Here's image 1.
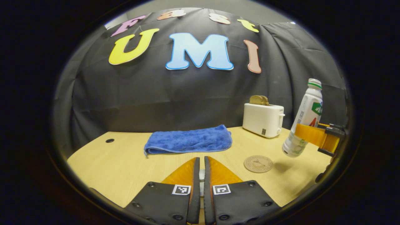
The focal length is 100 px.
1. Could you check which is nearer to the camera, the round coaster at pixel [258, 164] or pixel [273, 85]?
the round coaster at pixel [258, 164]
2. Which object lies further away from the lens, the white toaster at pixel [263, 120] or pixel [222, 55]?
pixel [222, 55]
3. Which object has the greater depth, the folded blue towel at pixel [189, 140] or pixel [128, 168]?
the folded blue towel at pixel [189, 140]
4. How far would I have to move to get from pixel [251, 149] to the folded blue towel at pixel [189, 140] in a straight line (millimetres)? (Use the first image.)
258 millimetres
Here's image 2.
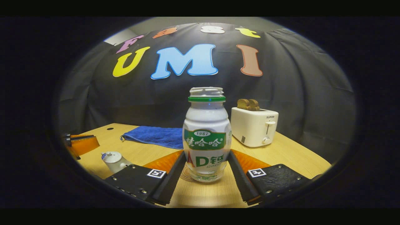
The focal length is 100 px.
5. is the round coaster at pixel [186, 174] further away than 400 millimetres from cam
nope
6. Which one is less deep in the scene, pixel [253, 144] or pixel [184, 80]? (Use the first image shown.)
pixel [253, 144]
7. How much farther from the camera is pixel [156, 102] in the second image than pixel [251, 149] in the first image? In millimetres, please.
132 millimetres
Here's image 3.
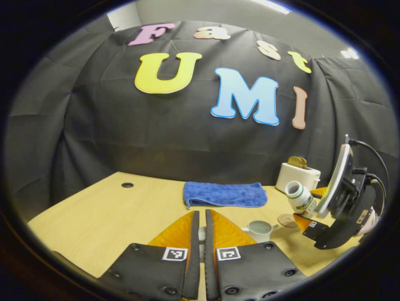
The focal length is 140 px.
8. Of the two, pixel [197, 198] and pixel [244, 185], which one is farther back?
pixel [244, 185]
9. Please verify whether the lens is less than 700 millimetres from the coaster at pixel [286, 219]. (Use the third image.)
yep
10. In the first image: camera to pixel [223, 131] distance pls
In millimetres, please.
472 millimetres
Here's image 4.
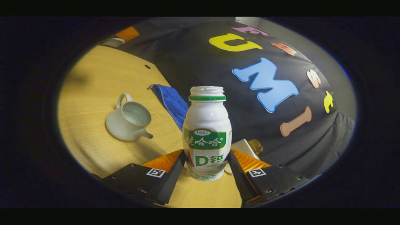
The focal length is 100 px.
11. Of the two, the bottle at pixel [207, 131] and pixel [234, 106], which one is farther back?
pixel [234, 106]
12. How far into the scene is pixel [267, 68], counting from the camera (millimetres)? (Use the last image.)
361 millimetres
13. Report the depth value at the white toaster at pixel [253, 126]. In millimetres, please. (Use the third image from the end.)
263 millimetres
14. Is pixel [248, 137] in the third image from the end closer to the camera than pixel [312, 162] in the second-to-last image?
yep
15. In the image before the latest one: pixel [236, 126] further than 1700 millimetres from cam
nope
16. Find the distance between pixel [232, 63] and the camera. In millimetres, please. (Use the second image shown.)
391 millimetres
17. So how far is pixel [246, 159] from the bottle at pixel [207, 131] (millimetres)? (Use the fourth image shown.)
69 millimetres
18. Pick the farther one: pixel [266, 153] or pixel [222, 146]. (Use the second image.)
pixel [266, 153]
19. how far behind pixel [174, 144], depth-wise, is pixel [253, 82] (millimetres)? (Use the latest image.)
171 millimetres
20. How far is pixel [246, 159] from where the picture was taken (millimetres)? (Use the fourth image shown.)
99 millimetres
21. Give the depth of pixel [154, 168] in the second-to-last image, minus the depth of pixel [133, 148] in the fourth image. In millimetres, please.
558 millimetres
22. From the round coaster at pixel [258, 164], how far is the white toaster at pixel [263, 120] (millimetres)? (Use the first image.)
278 millimetres
